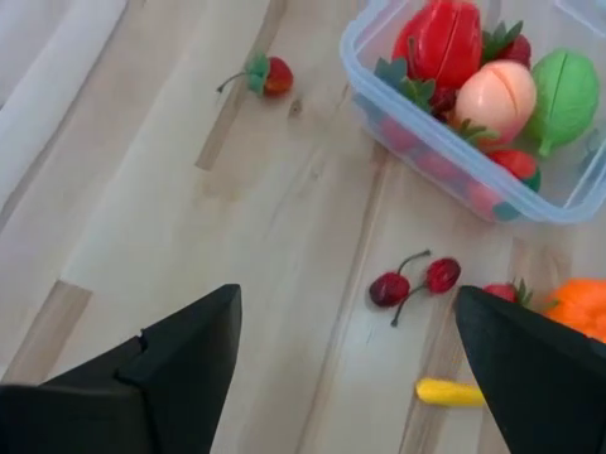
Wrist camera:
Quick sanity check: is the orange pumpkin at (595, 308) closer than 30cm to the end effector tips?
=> Yes
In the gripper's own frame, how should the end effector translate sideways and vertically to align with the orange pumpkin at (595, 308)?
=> Right by 15.0cm / down by 6.5cm
